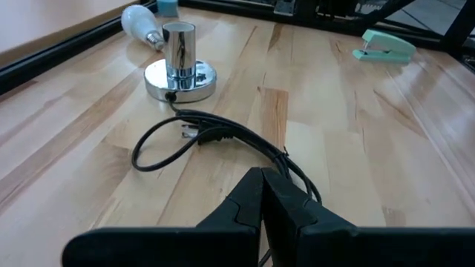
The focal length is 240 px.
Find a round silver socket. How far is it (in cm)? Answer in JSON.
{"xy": [191, 88], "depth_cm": 30.2}
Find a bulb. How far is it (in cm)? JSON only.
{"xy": [139, 22], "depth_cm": 40.5}
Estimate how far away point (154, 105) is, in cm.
29.7
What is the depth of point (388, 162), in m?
0.27
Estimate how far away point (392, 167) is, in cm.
26.1
